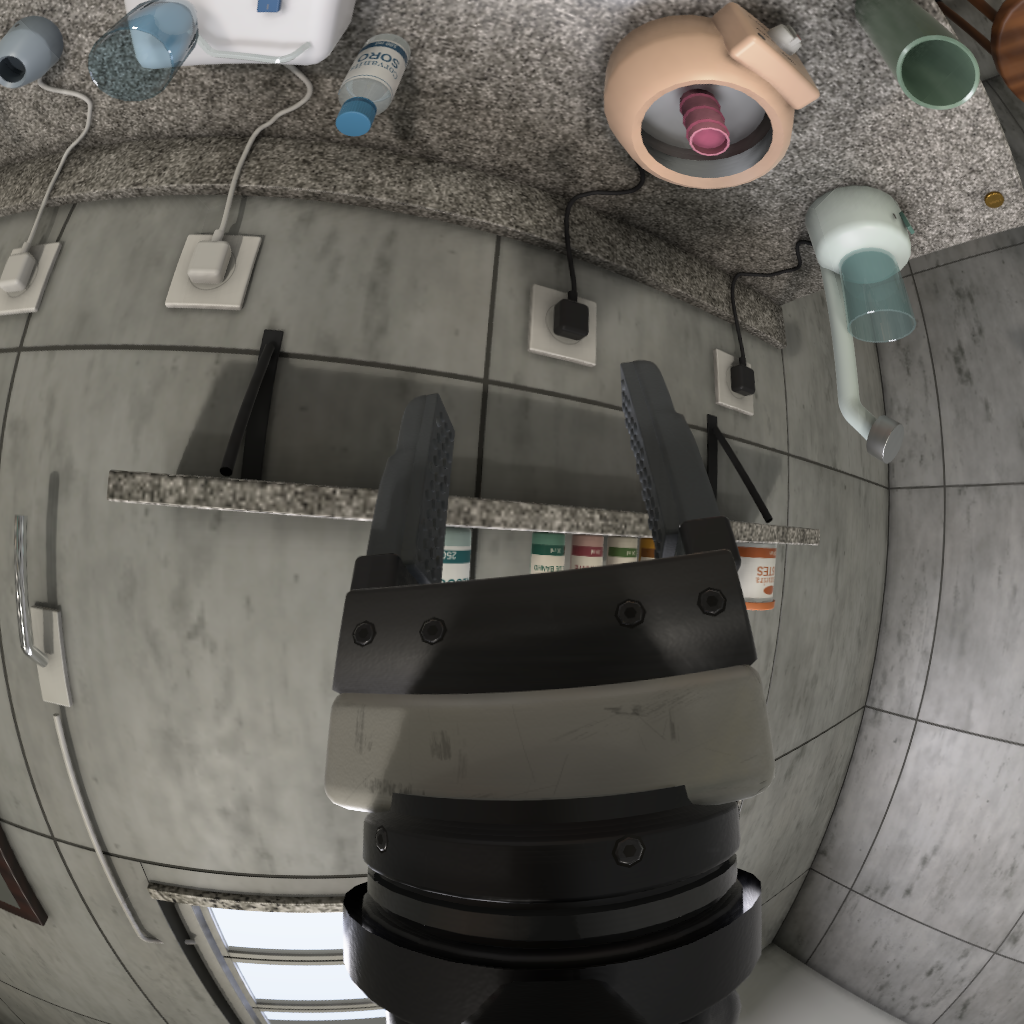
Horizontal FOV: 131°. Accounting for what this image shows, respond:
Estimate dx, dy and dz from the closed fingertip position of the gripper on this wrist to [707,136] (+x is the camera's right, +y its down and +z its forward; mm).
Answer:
(152, -271, 122)

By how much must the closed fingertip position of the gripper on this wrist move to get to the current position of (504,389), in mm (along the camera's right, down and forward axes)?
(-14, -93, 322)

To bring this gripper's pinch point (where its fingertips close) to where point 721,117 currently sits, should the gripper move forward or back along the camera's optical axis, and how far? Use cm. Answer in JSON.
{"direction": "forward", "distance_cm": 10.9}

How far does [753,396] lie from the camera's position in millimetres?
607

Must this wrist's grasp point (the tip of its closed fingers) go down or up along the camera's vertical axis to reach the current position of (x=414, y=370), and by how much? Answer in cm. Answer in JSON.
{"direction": "up", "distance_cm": 10.4}

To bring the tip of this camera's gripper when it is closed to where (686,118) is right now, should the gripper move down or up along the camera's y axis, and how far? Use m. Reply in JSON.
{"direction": "up", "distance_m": 0.289}

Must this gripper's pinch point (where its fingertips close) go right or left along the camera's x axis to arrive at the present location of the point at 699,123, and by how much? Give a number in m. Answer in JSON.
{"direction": "right", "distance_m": 0.141}

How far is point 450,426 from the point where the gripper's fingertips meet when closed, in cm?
2.6

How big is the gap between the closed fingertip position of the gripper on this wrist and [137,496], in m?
0.256

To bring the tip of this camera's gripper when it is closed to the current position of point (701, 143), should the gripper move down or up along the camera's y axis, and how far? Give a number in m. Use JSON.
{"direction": "up", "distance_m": 0.270}

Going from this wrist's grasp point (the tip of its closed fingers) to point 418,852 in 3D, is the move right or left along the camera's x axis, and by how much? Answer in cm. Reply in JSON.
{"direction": "left", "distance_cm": 1.7}

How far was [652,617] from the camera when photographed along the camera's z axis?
6.4 cm

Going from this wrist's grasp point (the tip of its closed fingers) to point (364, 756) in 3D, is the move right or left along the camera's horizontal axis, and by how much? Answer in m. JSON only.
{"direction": "left", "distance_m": 0.029}

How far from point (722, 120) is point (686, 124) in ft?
0.102

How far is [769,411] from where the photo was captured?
0.624 meters

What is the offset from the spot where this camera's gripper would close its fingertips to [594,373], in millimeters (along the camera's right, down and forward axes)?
(89, -126, 365)

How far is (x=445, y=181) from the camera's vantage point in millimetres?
400

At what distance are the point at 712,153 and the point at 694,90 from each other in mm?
65

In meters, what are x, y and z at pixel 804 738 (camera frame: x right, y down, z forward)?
(0.596, 0.462, 0.697)

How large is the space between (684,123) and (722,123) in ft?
0.116
